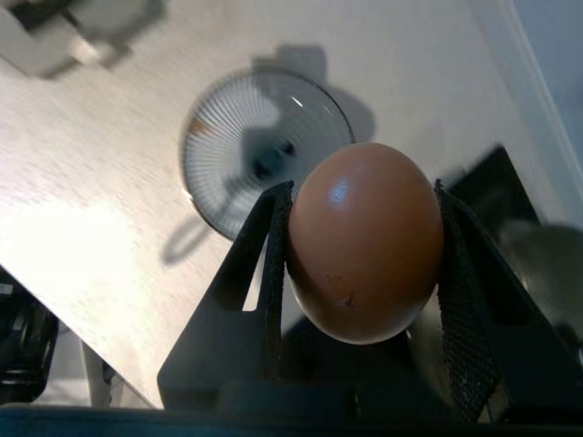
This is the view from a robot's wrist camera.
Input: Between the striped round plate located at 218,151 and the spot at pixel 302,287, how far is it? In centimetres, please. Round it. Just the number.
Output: 29
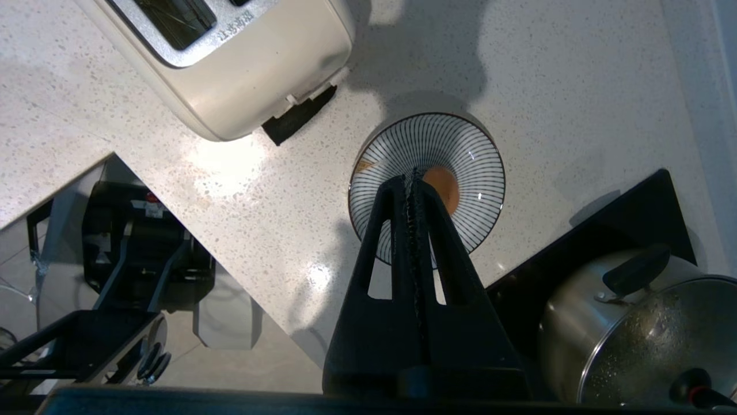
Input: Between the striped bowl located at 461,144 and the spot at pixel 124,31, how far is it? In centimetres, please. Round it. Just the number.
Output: 31
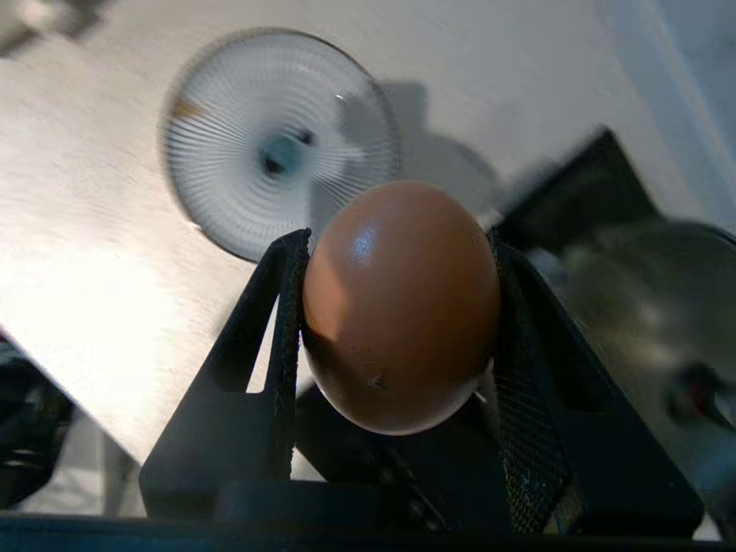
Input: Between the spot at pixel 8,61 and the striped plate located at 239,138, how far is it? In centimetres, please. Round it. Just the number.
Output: 17
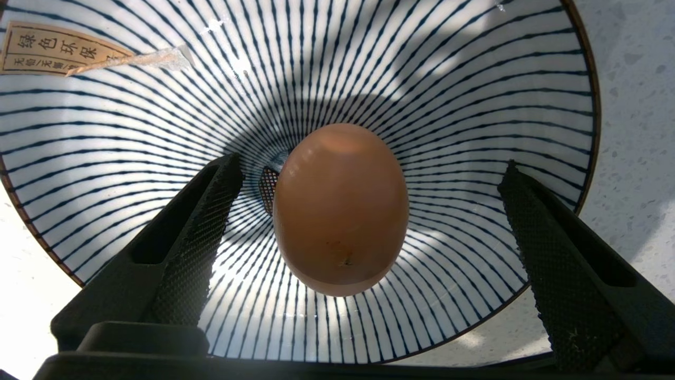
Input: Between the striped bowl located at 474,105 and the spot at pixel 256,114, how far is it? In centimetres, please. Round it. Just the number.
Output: 7
